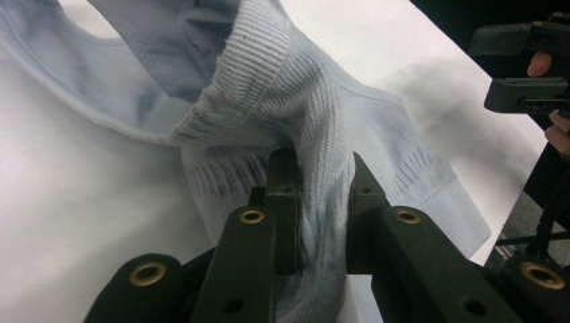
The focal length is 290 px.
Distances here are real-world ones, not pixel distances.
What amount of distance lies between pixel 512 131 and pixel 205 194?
0.39 metres

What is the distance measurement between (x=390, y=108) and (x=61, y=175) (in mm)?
243

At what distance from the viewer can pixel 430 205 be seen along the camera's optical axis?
232 millimetres

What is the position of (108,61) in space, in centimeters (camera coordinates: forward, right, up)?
(17.4, -10.6, 6.0)

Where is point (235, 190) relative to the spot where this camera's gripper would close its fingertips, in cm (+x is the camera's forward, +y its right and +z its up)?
(2.9, -3.4, -0.6)

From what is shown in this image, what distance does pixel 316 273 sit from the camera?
82 millimetres

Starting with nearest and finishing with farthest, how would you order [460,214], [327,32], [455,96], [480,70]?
[460,214] → [327,32] → [455,96] → [480,70]

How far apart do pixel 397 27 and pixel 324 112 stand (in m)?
0.35

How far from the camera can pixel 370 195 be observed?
8.1cm

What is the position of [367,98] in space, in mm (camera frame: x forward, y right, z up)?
(255, 72, 55)

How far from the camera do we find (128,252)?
0.506ft

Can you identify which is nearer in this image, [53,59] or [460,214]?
[53,59]

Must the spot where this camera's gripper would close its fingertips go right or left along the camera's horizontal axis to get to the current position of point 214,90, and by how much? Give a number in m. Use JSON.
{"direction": "left", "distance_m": 0.030}

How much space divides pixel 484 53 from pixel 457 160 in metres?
0.10

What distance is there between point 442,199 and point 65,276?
0.26 metres

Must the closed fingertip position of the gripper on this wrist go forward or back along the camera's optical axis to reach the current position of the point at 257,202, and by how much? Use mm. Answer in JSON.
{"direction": "back", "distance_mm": 20}

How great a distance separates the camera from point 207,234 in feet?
0.57

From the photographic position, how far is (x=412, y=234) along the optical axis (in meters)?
0.07

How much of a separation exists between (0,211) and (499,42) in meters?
0.36

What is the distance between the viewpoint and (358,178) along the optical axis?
8.9 centimetres

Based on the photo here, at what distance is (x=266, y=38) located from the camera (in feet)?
0.26

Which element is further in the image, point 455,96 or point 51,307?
point 455,96

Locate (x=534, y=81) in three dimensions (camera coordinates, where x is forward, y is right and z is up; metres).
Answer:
(0.191, 0.165, 0.053)

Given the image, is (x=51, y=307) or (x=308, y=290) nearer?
(x=308, y=290)

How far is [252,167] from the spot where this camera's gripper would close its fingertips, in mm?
31

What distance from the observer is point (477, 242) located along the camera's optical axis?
0.24 m

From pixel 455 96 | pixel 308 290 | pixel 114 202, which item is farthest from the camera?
pixel 455 96
